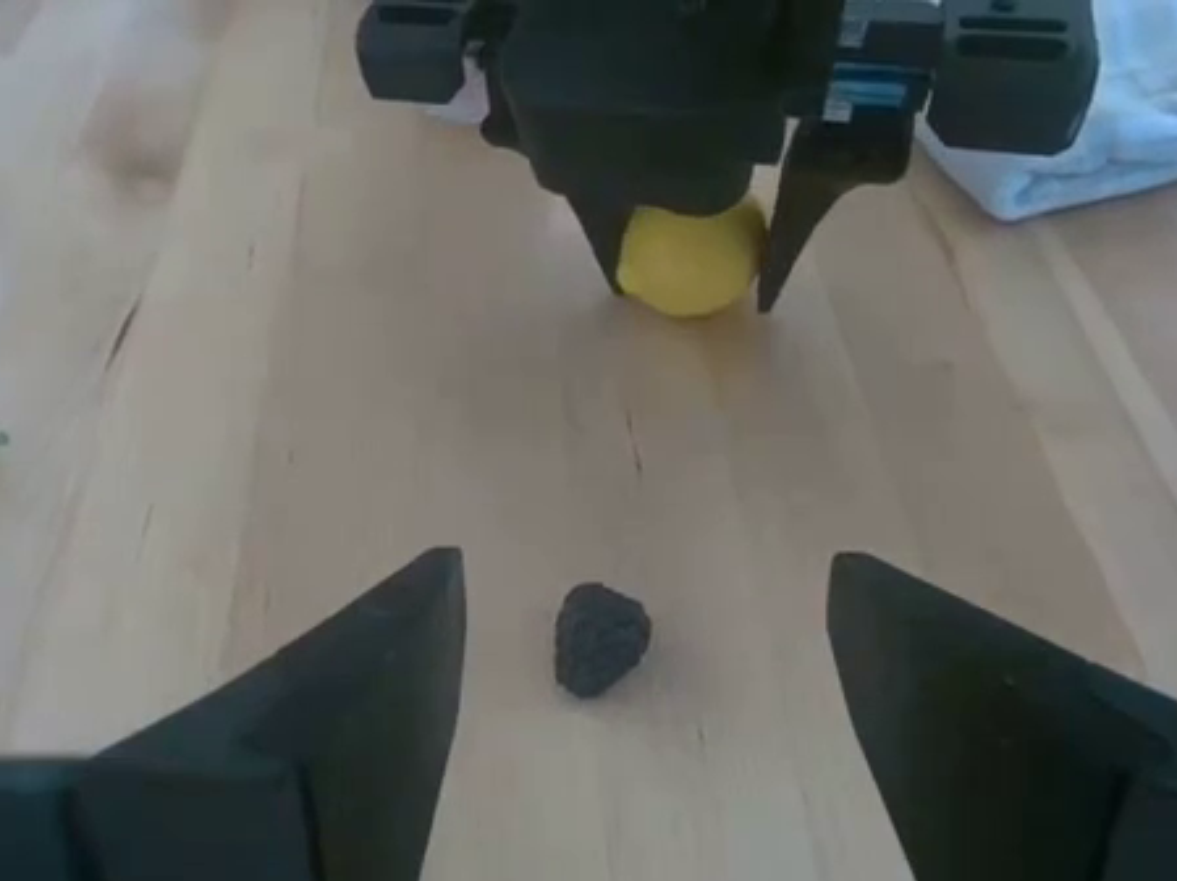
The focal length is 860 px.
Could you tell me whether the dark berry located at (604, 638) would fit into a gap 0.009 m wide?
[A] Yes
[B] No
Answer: [B] No
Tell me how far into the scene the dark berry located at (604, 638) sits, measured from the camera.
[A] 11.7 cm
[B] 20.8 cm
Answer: [B] 20.8 cm
